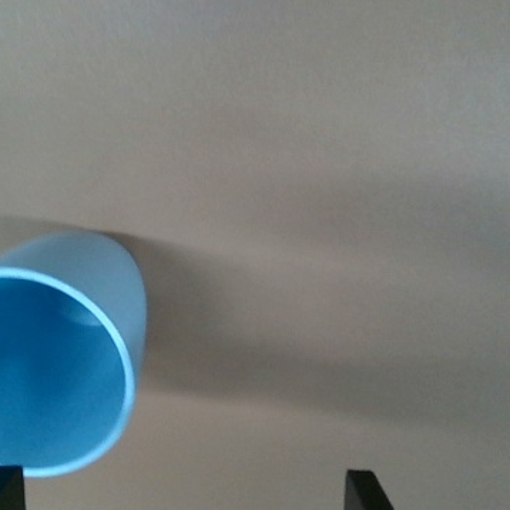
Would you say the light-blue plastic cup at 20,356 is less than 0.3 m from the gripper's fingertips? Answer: yes
